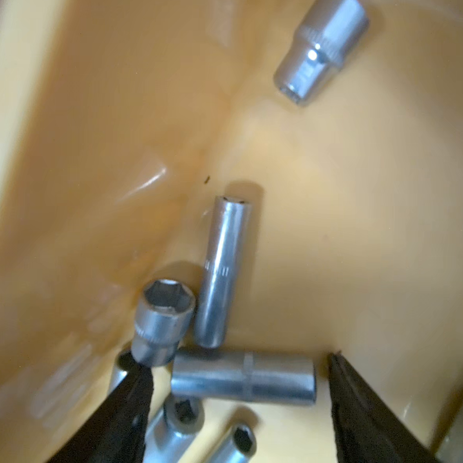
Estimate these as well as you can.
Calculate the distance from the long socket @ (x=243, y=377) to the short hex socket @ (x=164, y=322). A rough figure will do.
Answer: I'd say 3 cm.
